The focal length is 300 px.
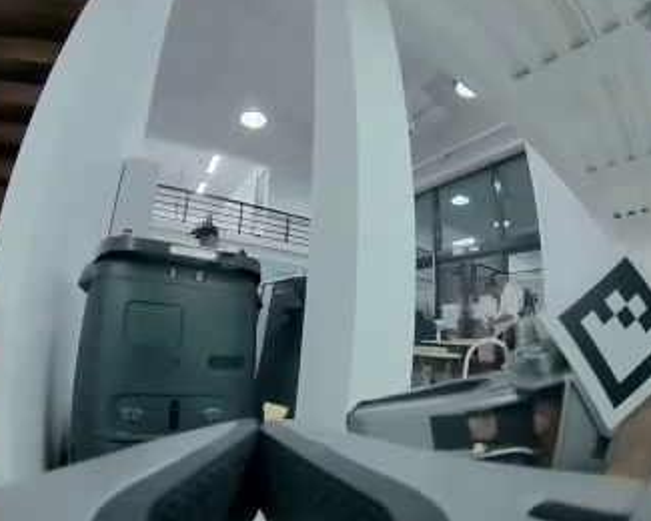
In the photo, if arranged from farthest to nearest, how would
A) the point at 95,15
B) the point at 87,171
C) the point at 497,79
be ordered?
the point at 497,79
the point at 87,171
the point at 95,15

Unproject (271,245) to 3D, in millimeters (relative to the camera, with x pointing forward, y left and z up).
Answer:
(6666, 1197, 344)

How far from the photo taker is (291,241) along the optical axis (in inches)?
279.16

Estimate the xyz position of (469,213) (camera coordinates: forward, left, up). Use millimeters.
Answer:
(6586, -3188, 1035)

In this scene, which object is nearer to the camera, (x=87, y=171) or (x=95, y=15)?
(x=95, y=15)

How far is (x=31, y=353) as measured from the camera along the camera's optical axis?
0.532 m

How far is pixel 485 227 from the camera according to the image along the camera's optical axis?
6.248m

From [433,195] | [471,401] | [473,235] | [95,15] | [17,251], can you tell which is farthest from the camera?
[433,195]

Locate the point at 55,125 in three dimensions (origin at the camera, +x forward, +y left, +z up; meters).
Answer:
(0.547, 0.673, 0.370)

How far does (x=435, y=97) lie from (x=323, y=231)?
560.6 cm

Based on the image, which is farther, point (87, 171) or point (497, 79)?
point (497, 79)

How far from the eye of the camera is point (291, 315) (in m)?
1.163

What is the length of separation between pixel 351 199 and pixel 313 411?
56.6 centimetres

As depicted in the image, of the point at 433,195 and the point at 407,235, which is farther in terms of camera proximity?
the point at 433,195

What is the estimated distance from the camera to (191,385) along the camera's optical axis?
737mm

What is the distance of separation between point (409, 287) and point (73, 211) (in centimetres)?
110.7

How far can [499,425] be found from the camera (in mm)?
133

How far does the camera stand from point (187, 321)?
761 mm

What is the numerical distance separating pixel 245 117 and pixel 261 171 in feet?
5.213

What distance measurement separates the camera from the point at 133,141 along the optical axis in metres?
2.149

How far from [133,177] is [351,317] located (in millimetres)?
1899

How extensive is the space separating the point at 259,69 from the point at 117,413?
5.177 meters

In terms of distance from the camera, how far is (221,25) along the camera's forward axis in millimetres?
3480
